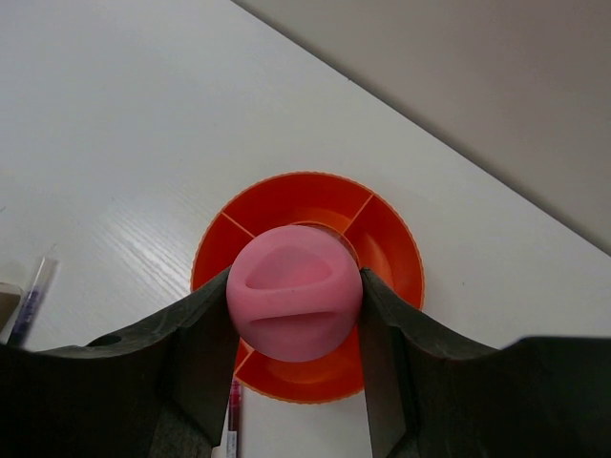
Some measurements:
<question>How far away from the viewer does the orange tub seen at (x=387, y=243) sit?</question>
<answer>11.0 inches, roughly.</answer>
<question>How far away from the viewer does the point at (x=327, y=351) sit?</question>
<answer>4.8 inches, roughly.</answer>
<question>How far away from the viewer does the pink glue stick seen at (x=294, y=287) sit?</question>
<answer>4.5 inches, roughly.</answer>
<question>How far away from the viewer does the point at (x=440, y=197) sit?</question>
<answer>14.1 inches, roughly.</answer>
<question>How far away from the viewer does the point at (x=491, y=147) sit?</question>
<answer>13.4 inches, roughly.</answer>
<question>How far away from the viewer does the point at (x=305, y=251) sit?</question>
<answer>4.8 inches, roughly.</answer>
